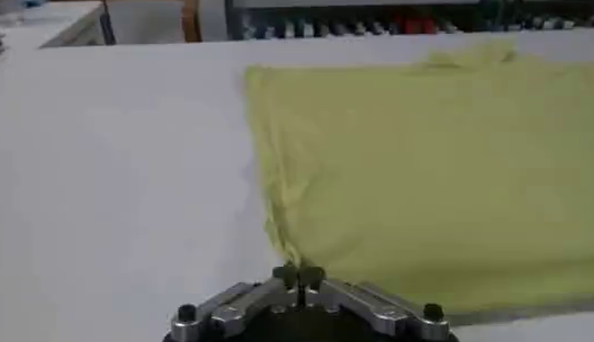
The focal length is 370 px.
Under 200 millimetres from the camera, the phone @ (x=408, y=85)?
I don't see a phone.
Find the T-shirt and give the pixel.
(x=443, y=161)
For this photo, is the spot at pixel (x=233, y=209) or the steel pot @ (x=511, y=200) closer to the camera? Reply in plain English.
There isn't a steel pot in this view.
